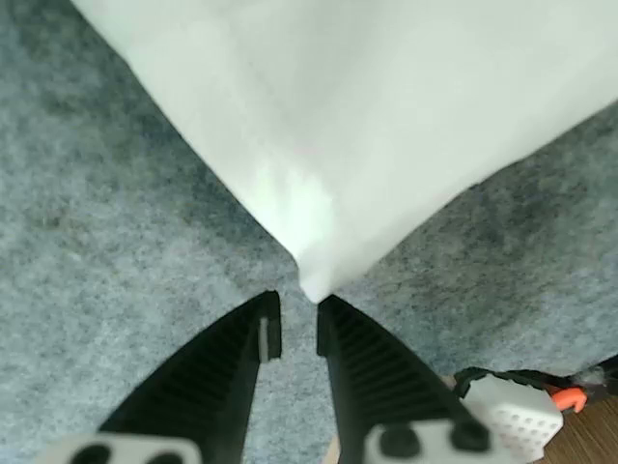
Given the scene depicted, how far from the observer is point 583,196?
13.6 centimetres

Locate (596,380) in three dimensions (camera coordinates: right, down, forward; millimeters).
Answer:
(151, 77, 223)

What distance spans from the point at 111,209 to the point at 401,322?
0.345ft

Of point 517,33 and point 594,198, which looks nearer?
point 517,33

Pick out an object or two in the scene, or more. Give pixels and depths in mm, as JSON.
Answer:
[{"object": "white shirt", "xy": [314, 275], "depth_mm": 124}]

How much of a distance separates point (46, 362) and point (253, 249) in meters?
0.07

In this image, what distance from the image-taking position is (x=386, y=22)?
3.47 inches

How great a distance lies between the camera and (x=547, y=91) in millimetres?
103

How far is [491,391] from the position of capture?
0.19m

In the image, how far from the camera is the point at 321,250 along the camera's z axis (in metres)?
0.12

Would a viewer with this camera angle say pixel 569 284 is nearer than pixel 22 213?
No

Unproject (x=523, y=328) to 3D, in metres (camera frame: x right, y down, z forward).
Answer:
(0.091, 0.040, 0.180)

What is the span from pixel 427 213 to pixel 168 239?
7.1 cm

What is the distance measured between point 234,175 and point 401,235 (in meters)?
0.05

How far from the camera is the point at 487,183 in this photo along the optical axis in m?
0.12

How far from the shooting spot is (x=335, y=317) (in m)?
0.11

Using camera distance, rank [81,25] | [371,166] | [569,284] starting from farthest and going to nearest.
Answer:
1. [569,284]
2. [371,166]
3. [81,25]

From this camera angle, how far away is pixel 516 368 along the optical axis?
20.0 cm
